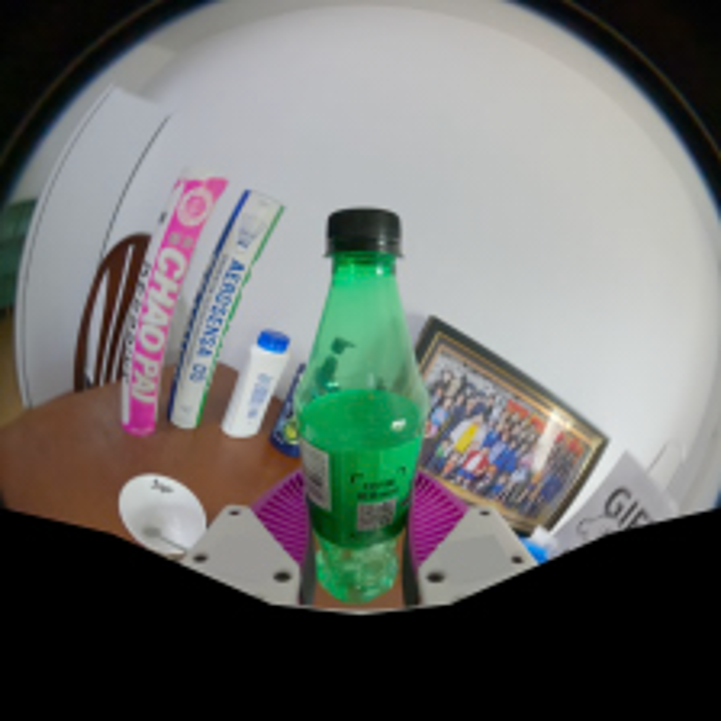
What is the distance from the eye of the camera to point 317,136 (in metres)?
0.531

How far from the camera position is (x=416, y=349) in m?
0.547

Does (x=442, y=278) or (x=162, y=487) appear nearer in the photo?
(x=162, y=487)

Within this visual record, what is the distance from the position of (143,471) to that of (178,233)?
12.63 inches

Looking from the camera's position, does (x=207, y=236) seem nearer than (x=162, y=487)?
No

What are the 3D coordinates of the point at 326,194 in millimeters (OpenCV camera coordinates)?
(-78, -377, 563)

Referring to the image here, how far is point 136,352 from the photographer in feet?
0.916

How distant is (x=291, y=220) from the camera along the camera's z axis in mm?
587

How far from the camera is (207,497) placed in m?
0.321

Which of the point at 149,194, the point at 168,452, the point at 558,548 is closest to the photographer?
the point at 168,452

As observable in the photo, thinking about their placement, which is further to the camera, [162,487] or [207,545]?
[162,487]

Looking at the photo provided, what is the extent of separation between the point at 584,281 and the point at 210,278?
0.777 meters

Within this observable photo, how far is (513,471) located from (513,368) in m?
0.248

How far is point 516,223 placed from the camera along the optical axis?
1.675 feet

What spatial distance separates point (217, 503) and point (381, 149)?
76.4 cm

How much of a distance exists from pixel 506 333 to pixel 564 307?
17.5cm

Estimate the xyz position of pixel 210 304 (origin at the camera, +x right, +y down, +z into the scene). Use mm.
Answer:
(-208, -77, 346)

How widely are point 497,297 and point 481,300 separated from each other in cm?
3.9

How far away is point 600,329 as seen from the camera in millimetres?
516

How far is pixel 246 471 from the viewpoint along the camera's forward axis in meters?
0.413

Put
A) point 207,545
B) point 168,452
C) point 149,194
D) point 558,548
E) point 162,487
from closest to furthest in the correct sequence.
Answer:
point 207,545, point 162,487, point 168,452, point 558,548, point 149,194

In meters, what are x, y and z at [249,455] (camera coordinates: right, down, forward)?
(-0.198, 0.170, 0.453)

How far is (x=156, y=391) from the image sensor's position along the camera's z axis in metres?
0.327
